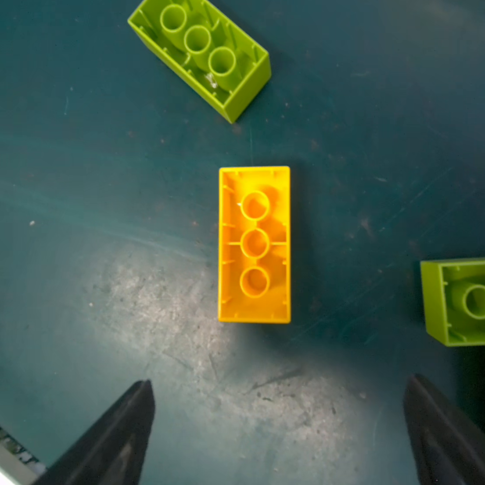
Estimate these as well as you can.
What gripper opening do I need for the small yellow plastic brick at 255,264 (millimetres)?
32 millimetres

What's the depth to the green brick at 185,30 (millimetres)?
145 millimetres

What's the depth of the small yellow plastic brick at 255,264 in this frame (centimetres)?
13.7 centimetres

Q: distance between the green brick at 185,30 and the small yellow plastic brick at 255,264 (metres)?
0.112 metres

